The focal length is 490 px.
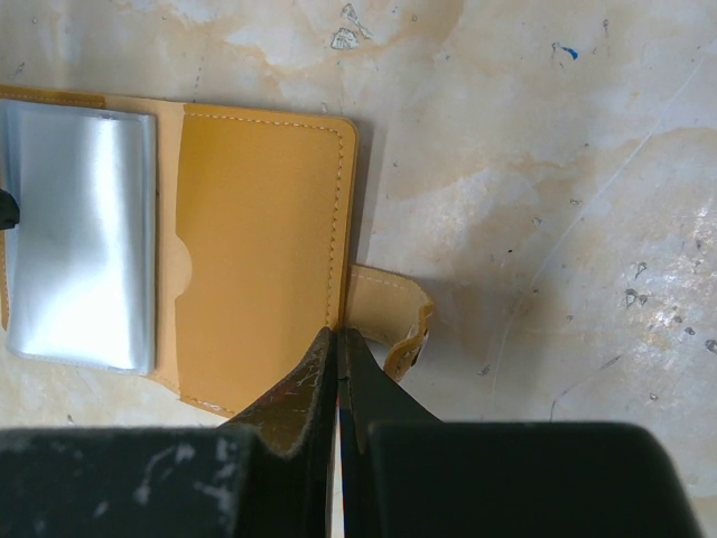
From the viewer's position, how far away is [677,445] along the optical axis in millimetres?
123

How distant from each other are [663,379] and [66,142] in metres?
0.197

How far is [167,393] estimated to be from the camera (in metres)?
0.190

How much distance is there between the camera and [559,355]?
130 mm

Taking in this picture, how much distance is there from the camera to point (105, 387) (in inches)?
8.03

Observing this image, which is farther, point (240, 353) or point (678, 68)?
point (240, 353)

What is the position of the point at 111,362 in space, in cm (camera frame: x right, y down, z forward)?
(-9.3, 3.5, 18.1)

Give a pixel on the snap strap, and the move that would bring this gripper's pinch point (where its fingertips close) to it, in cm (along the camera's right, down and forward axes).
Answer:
[388, 308], offset (1.4, -1.0, -0.5)

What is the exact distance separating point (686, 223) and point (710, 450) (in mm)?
57

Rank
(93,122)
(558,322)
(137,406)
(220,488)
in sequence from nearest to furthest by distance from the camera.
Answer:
(220,488) < (558,322) < (93,122) < (137,406)

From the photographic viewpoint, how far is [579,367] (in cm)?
12.8

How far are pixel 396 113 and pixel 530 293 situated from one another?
0.061 meters

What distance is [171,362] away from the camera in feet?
0.584

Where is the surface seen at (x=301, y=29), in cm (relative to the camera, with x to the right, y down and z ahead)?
(-1.6, -6.9, 13.9)

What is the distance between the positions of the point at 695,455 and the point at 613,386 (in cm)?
2.5

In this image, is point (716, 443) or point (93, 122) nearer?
point (716, 443)

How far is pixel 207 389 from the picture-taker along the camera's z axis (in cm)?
17.2

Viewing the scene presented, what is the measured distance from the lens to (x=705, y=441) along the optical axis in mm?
120
